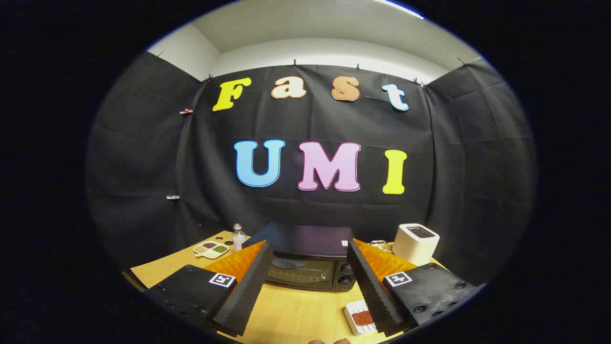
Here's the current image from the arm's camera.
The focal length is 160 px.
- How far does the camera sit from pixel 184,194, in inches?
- ~31.9in.
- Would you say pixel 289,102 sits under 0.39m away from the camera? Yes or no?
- No.
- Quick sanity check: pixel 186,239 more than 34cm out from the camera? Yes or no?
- Yes.
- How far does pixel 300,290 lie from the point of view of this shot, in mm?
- ~349mm.
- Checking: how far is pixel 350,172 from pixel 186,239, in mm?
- ~1178mm.
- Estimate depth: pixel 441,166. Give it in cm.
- ~80.1cm.
